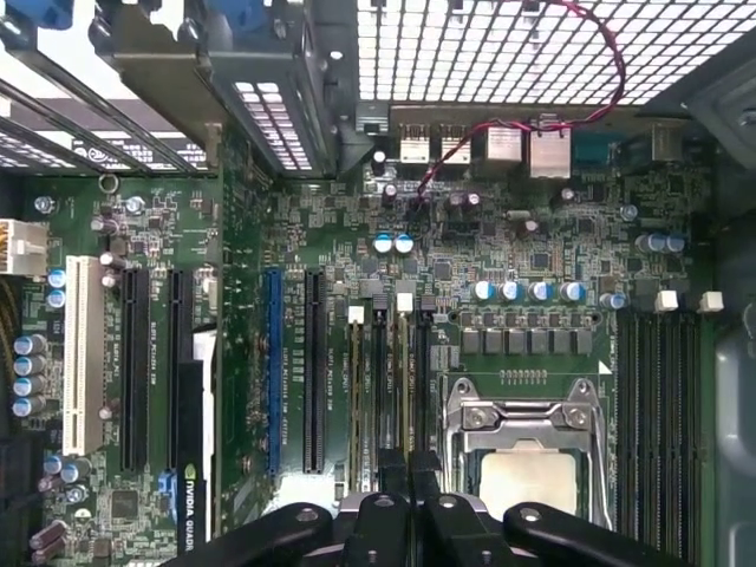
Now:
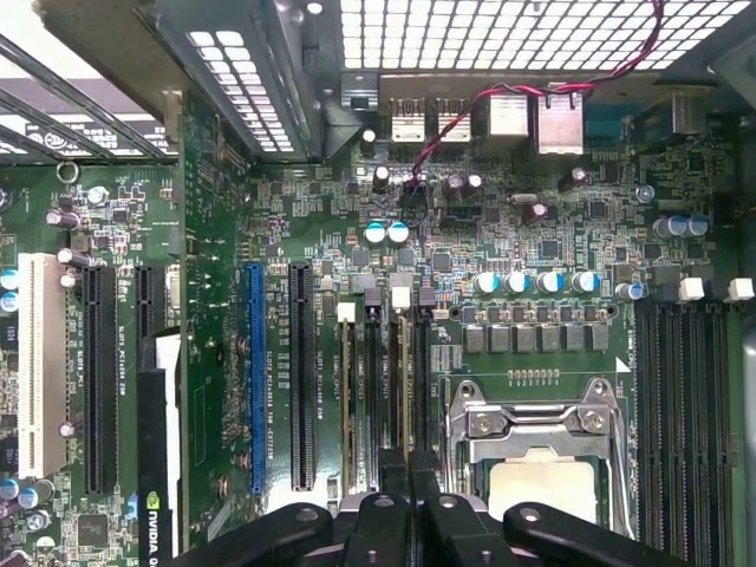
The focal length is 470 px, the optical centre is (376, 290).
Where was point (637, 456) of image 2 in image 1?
[616, 450]
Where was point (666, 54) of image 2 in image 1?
[643, 93]
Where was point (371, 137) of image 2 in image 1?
[381, 158]
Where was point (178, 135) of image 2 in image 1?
[218, 161]
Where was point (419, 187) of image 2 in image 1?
[424, 203]
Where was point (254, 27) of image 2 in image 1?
[288, 79]
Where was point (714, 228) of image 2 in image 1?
[691, 245]
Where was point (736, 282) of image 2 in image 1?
[707, 295]
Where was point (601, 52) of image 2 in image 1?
[585, 91]
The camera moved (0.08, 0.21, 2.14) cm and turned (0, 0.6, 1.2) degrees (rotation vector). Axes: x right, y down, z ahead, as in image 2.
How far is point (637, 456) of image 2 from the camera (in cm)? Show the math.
Same point in image 1: (616, 450)
Lens distortion: small
Corrected for the turn = (616, 450) rotated by (0, -0.6, -1.2) degrees = (613, 444)
Disparity in x = 613 - 637 = -24 px
Pixels from centre = 613 - 376 = 237 px
Depth = (focal length * move right - pixels from centre * move ahead) / disparity = (470 * 0.08 - 237 * 2.14) / (-24) = (37.6 - 507.18) / (-24) = -469.58 / (-24) = 19.6 cm
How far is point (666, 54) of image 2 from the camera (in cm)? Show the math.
Same point in image 1: (643, 93)
Lens distortion: small
Corrected for the turn = (643, 93) rotated by (0, -0.6, -1.2) degrees = (632, 89)
Disparity in y = 89 - 54 = 35 px
Pixels from centre = 89 - 290 = -201 px
Depth = (focal length * move down - pixels from centre * move ahead) / disparity = (470 * 0.21 - (-201) * 2.14) / 35 = (98.7 - (-430.14)) / 35 = 528.84 / 35 = 15.1 cm
